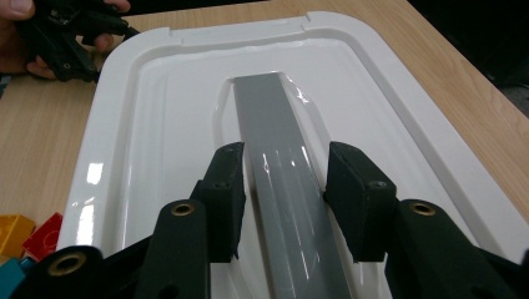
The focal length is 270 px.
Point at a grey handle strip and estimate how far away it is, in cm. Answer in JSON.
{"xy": [303, 258], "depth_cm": 9.1}
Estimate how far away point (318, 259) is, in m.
0.090
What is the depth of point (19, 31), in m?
0.265
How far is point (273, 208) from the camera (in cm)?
10.5
